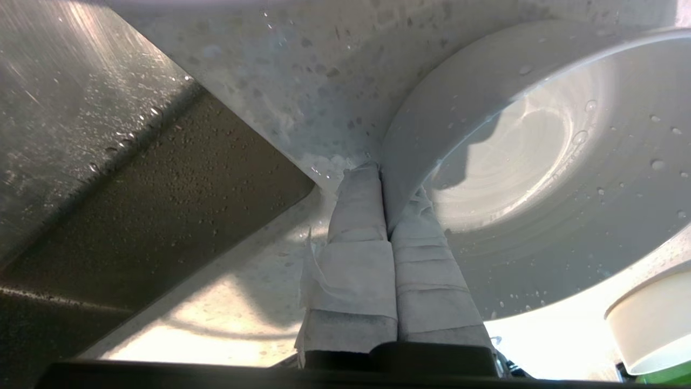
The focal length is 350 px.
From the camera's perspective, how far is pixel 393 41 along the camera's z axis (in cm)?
11.4

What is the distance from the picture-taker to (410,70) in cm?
12.2

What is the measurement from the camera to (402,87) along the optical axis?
125 mm

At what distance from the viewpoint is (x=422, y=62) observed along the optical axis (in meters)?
0.120
